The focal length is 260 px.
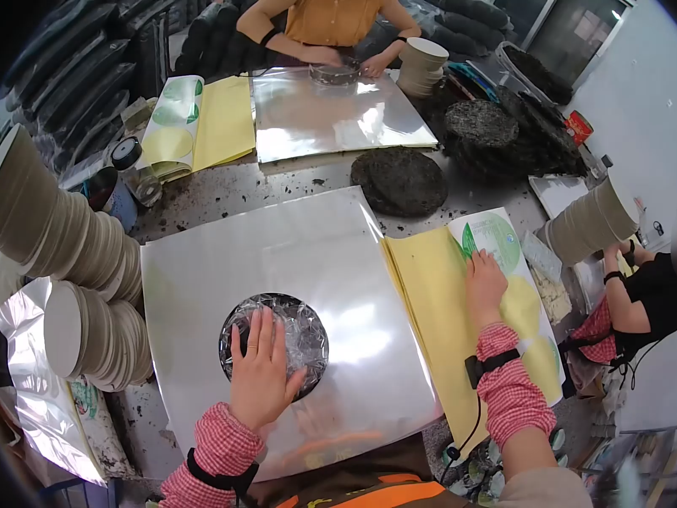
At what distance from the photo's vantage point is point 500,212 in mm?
542

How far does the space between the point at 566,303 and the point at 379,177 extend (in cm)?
59.8

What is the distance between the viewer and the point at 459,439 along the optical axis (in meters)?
0.370

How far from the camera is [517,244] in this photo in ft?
1.703

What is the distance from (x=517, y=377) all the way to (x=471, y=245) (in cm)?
30.3

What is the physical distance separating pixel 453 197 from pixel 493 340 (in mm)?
399

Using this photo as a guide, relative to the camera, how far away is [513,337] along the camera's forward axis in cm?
37.9

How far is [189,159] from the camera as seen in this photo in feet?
1.865

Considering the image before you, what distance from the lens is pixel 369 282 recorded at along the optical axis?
48.7 centimetres

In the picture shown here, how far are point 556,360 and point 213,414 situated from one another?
2.327ft

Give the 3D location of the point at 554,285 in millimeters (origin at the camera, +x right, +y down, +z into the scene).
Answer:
(552, 76, 498)

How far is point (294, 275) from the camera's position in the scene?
481 mm

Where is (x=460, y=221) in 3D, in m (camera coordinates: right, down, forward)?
(0.277, -0.075, 0.546)

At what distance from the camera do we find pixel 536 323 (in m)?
0.440

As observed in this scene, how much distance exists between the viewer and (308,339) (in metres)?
0.385

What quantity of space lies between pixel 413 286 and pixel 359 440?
0.380m

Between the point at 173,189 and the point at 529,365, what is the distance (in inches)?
36.19

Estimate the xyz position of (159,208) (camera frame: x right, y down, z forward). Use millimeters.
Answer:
(-450, -117, 535)
